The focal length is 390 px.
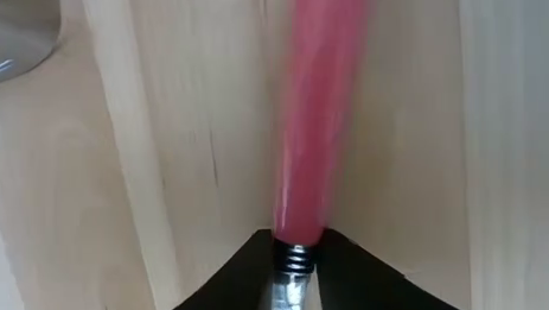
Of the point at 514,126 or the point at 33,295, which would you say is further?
the point at 33,295

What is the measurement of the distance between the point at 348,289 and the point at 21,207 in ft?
0.313

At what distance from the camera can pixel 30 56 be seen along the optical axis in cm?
9.9

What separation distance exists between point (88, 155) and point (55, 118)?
0.043ft

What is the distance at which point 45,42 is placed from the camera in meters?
0.097

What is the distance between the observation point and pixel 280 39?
0.302ft

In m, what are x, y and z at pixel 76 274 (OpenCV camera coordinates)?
(-0.060, 0.036, 0.111)

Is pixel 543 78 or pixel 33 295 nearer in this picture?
pixel 543 78

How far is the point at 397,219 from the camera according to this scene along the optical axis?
0.098 metres

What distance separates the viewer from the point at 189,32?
0.307 ft

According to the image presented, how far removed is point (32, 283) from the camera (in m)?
0.113

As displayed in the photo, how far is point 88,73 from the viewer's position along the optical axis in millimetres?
98

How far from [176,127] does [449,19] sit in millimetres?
69

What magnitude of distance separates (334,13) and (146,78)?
0.159 ft

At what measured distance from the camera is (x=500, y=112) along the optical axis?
91 millimetres

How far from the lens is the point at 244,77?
0.095 metres

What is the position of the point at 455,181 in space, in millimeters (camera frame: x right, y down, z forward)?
(44, 6, 95)

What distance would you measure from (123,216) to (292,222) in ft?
0.161

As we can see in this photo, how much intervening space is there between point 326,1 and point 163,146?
5.3cm

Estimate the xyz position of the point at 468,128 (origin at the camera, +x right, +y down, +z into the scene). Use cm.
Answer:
(4.5, -0.6, 9.2)
